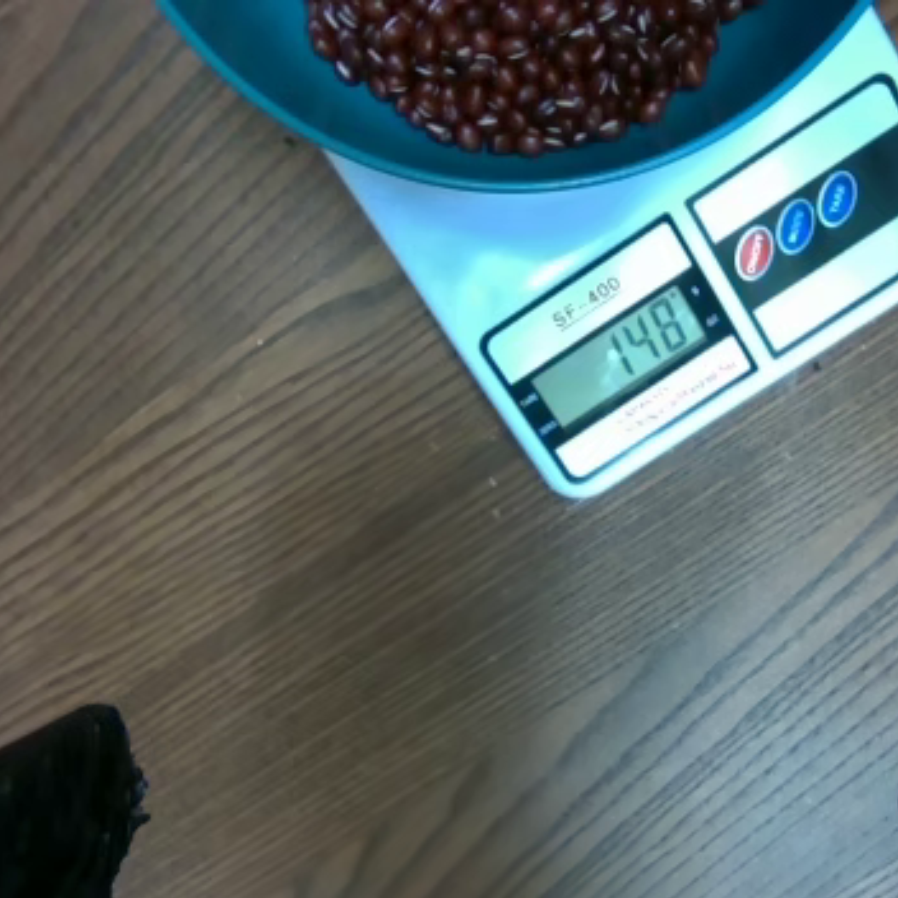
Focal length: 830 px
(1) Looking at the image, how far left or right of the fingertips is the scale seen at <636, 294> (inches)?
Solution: right 1.1 inches
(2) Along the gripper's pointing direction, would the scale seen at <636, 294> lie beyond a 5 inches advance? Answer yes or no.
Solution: yes
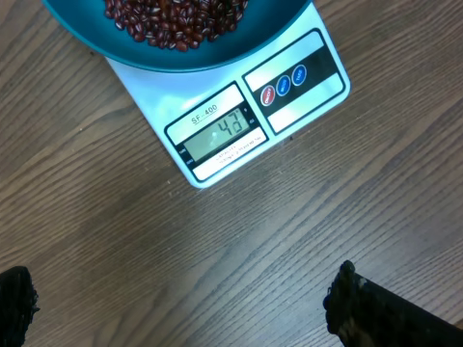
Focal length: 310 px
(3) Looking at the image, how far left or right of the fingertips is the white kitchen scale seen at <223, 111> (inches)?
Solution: right 1.1 inches
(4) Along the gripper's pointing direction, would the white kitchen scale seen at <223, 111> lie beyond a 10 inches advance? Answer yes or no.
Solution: no
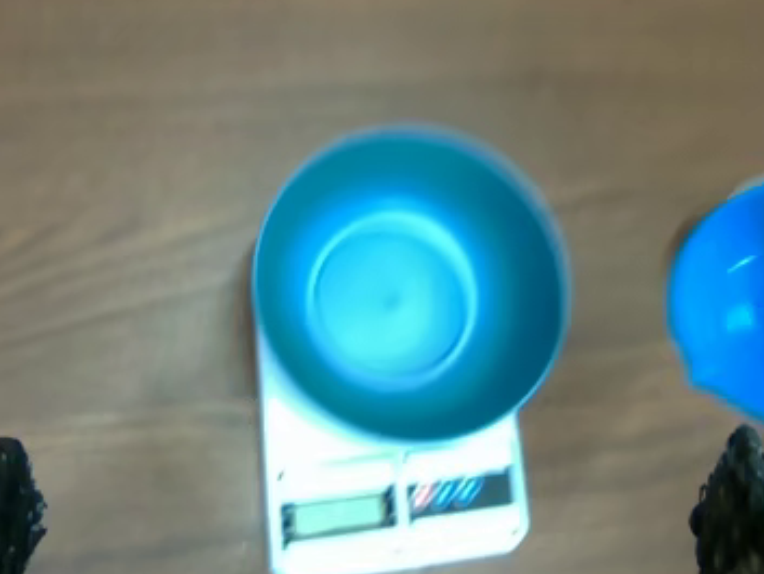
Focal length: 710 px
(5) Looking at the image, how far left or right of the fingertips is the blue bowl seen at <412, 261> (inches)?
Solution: right 0.7 inches
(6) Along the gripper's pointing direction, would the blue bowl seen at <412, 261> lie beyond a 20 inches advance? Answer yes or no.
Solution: no
